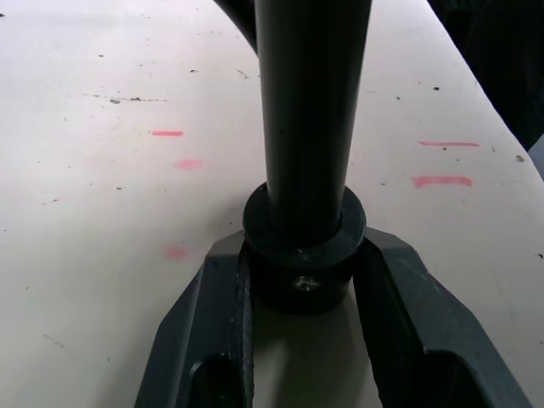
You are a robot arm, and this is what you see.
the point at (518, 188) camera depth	13 cm
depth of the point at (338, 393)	8 cm
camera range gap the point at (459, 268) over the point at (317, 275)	3 cm
